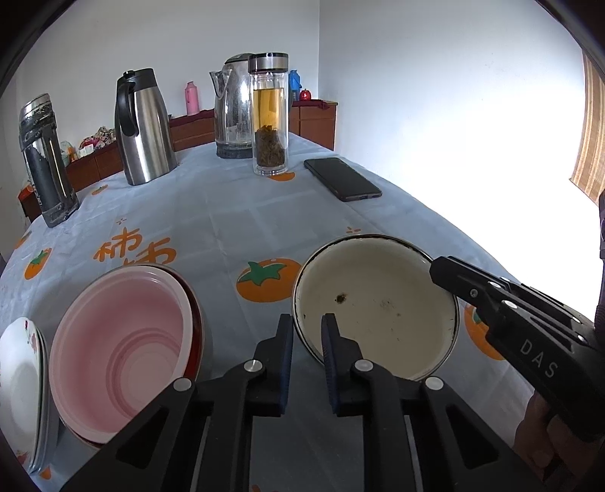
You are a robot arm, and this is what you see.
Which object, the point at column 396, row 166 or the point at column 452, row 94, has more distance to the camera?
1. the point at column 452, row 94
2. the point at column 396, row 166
2
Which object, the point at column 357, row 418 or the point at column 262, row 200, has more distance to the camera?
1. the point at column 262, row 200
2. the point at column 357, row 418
1
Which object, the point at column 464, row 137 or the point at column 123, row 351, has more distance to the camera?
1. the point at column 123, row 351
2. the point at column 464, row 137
2
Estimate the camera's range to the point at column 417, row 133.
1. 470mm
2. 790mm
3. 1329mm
3
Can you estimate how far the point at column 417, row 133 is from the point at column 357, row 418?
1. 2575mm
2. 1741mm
2
